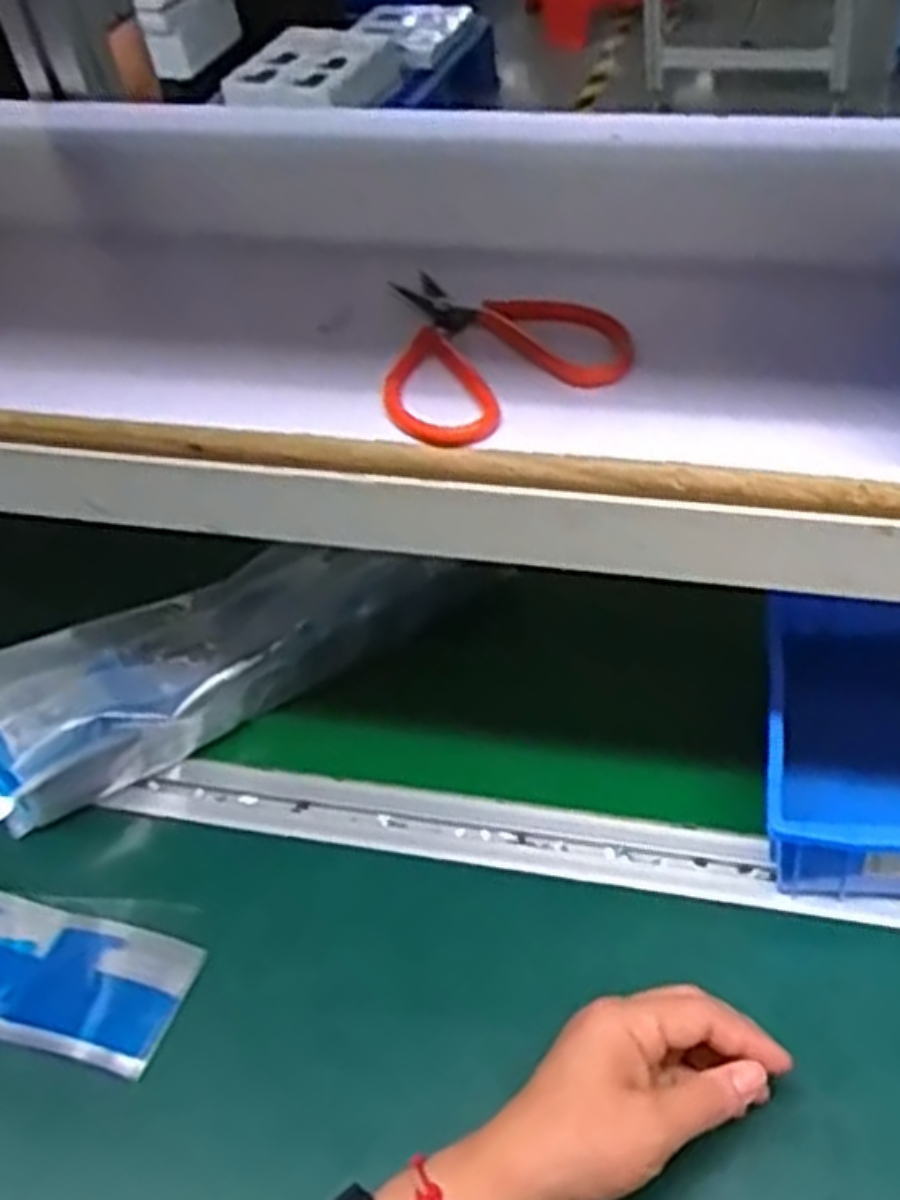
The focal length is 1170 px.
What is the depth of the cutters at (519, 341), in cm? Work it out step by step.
Edge pixels: (390, 286), (631, 334)
Physical size ~ 10.4 cm
Apparent size = sqrt((631 - 390)**2 + (334 - 286)**2) = 246 px
Depth = focal length * physical size / apparent size = 1170 * 10.4 / 246 = 49.5 cm
